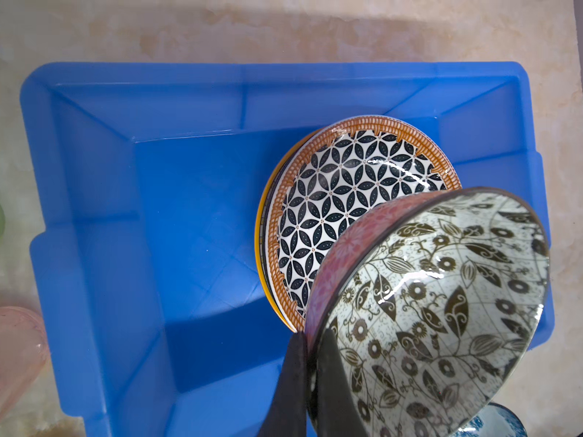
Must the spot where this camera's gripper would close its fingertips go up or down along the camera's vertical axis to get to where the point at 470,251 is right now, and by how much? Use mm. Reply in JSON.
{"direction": "up", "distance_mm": 31}

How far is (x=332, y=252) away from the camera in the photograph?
0.096 meters

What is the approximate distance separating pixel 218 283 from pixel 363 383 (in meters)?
0.154

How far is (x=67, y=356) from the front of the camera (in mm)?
133

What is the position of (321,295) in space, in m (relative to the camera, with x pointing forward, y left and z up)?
(0.087, -0.011, -0.025)

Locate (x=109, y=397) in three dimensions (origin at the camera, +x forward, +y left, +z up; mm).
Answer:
(139, 95, -88)

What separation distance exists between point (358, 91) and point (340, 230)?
0.383ft

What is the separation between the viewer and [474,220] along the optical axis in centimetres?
11.5

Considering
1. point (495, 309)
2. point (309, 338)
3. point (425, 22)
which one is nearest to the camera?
point (309, 338)

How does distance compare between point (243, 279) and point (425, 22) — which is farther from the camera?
point (425, 22)

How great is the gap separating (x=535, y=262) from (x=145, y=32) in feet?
1.057

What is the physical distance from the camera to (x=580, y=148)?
373 mm

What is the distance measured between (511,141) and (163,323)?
36.5 centimetres

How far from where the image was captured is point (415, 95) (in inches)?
8.37

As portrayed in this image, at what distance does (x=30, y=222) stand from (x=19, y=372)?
0.360ft

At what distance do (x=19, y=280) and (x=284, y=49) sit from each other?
296mm

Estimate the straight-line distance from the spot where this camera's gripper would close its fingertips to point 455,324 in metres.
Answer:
0.098

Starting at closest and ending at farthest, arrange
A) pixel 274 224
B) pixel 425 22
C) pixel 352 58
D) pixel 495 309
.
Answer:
pixel 495 309, pixel 274 224, pixel 352 58, pixel 425 22

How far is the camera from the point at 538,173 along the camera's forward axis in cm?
21.4

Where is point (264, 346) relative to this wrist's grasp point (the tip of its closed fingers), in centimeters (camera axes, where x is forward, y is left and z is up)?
(15.5, 3.2, -7.1)

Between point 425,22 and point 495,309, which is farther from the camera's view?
point 425,22

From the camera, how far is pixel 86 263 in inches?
5.36

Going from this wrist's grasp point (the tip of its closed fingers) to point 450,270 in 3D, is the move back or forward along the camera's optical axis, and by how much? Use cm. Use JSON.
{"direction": "forward", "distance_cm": 4.1}

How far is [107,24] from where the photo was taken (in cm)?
21.5

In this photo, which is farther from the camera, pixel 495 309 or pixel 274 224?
pixel 274 224

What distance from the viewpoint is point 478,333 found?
0.130 metres

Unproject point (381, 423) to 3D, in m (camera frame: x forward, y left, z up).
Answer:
(0.121, -0.045, -0.094)
